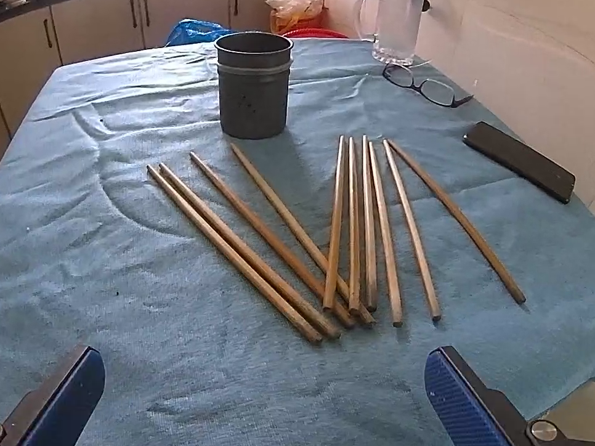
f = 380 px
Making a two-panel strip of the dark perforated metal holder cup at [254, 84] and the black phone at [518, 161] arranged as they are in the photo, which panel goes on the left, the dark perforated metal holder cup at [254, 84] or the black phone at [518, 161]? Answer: the dark perforated metal holder cup
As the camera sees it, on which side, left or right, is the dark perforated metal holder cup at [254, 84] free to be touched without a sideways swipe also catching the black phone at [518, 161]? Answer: left
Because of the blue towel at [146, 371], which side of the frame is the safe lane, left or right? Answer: right
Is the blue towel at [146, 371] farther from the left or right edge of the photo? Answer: right
